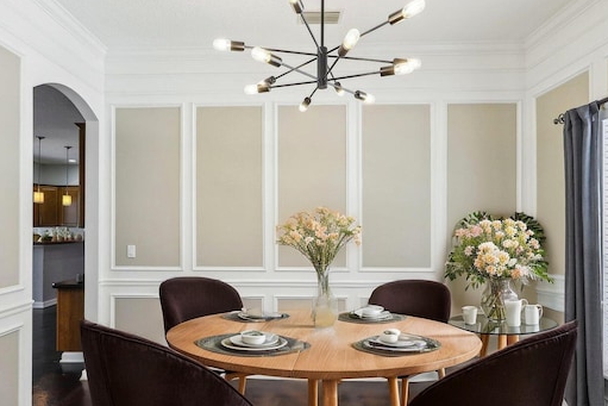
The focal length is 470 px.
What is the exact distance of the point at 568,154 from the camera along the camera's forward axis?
10.6 ft

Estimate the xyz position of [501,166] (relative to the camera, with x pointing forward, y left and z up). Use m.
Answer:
(4.03, -1.63, 0.30)

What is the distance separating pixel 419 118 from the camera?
405cm

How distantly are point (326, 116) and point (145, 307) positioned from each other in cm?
222

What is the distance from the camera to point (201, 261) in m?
3.96

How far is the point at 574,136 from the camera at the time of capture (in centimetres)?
317

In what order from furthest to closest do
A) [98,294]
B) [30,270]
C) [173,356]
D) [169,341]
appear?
[98,294], [30,270], [169,341], [173,356]

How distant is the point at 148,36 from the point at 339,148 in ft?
5.84

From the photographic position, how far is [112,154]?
400 cm

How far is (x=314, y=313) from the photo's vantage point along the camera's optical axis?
2349 millimetres

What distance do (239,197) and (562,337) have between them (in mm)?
2836

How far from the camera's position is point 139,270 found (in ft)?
12.9

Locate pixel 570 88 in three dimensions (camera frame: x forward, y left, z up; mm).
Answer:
(3448, -1854, 792)

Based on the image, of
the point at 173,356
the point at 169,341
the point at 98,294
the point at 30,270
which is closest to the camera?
the point at 173,356

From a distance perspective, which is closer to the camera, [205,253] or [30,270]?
[30,270]

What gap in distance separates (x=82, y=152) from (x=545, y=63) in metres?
4.13

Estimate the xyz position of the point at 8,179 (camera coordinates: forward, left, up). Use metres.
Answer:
(2.69, 1.72, 0.14)

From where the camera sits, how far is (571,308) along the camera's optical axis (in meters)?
3.14

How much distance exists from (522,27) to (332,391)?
3159mm

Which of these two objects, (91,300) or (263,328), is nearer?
(263,328)

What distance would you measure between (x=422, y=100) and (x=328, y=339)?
2597 millimetres

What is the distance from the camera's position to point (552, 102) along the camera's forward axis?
366 centimetres

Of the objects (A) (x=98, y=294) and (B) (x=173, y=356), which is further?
(A) (x=98, y=294)
